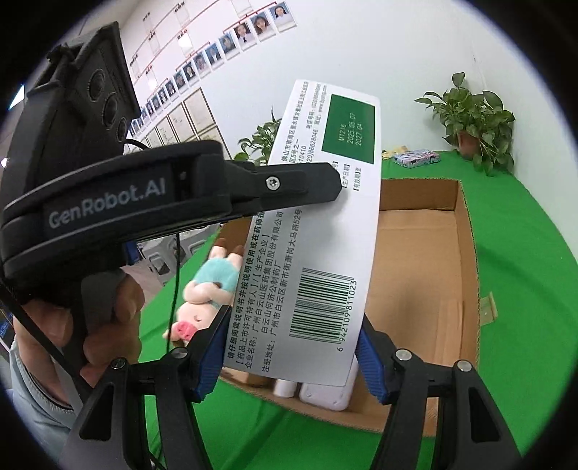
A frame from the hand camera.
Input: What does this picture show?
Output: It shows a black gripper holding a white and green printed box over an open brown box on a green surface.
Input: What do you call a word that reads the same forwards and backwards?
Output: It is called a palindrome.
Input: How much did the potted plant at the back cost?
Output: I can't tell that from a photo.
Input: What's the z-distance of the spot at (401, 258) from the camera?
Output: 29.1 cm
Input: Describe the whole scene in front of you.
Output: My black gripper is holding a white and green printed box with a barcode above an open brown box on a green surface. Inside the open box are a soft toy in pink, cream and pale blue and some white items. Behind it are leafy plants and a white wall with rows of photos and framed sheets, and a person's hand is at the left.
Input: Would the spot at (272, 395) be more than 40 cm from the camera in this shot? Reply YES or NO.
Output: NO
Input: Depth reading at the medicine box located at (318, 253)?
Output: 10.4 cm
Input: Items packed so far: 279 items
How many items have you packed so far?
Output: 279 items.
